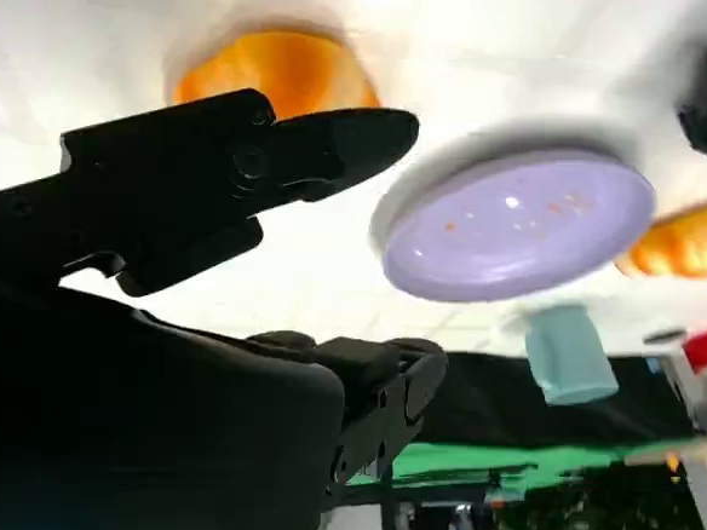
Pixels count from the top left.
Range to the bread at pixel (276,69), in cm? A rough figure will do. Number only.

19

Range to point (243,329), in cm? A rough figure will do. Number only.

51

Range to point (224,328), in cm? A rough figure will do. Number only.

50

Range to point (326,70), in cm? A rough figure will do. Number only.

20

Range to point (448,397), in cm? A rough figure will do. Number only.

74

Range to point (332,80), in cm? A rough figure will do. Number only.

20

